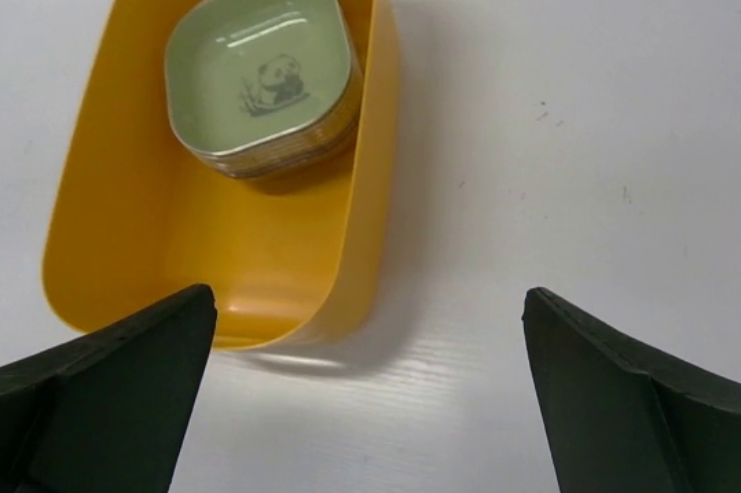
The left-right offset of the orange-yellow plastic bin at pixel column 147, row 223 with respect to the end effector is 18.6 cm left.
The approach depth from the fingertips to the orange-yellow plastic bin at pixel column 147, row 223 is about 19.6 cm.
